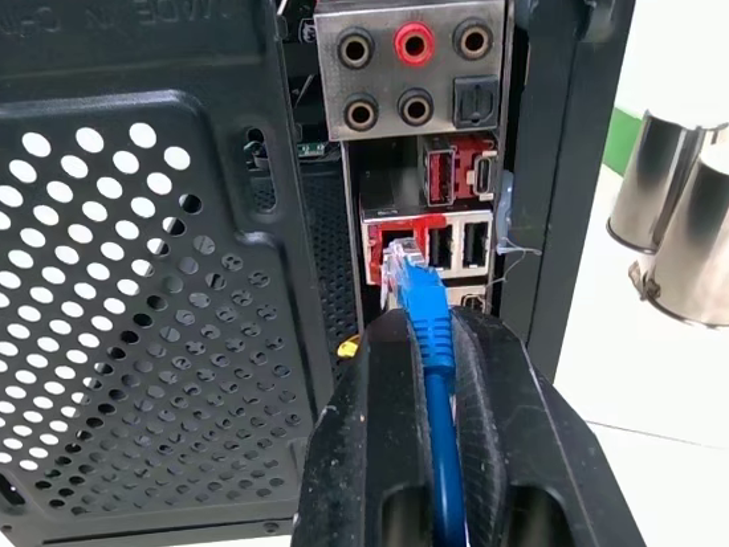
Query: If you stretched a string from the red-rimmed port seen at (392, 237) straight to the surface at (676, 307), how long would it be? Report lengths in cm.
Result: ~24.3 centimetres
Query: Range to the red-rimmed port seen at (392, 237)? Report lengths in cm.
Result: ~13.1 centimetres
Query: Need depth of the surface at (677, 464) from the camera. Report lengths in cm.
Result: ~21.6 centimetres
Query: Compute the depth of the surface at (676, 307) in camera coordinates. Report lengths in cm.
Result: ~29.8 centimetres
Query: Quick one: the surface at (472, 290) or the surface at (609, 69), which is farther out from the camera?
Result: The surface at (472, 290)
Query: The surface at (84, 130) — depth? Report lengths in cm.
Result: ~10.7 centimetres
